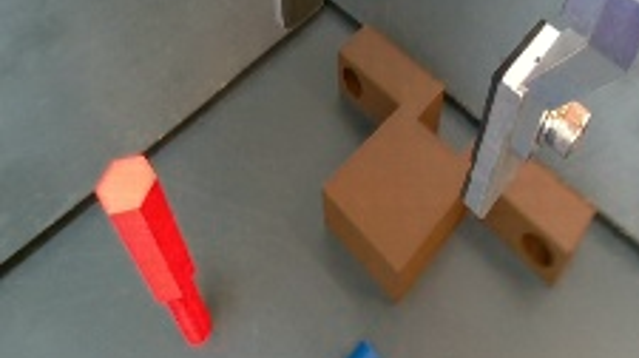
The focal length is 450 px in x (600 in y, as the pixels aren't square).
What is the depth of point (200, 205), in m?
0.29
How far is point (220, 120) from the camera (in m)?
0.33
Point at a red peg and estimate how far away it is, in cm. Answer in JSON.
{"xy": [129, 191], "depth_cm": 16.9}
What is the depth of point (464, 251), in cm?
27.2
